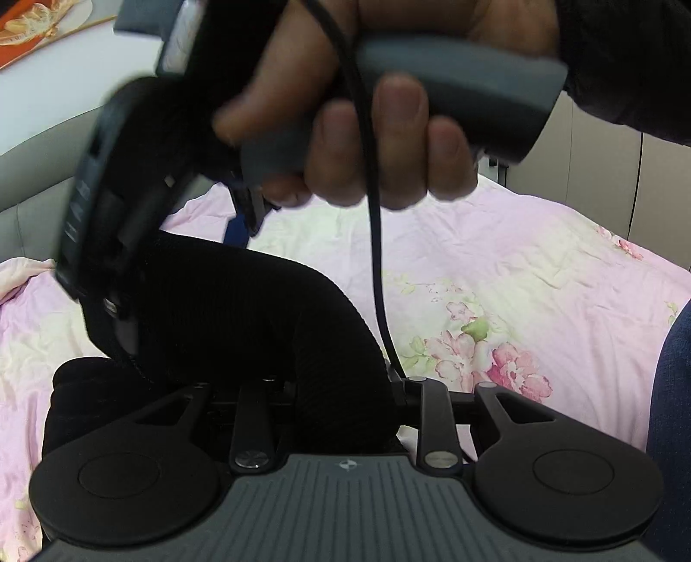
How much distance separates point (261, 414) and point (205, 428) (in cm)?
1.7

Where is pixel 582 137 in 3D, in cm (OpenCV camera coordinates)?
(112.6, -74.0, 112.4)

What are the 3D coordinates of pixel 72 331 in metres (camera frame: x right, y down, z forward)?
(-0.525, 0.077, 0.444)

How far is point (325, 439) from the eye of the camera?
91 millimetres

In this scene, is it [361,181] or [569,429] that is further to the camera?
[361,181]

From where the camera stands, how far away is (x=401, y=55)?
8.5 cm

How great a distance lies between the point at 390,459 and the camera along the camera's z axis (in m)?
0.062

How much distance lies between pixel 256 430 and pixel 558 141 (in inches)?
71.00

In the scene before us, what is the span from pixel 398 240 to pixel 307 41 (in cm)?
50.4

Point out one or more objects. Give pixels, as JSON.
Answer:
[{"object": "pants", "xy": [242, 311]}, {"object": "bed", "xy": [518, 268]}]

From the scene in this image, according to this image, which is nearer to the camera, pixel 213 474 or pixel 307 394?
pixel 213 474

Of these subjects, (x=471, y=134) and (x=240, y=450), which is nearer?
(x=240, y=450)

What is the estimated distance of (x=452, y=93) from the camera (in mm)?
88

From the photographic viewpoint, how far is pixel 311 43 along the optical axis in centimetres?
7.9

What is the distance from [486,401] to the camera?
0.085 meters

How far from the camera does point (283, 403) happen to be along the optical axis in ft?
0.320

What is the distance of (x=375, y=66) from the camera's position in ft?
0.290
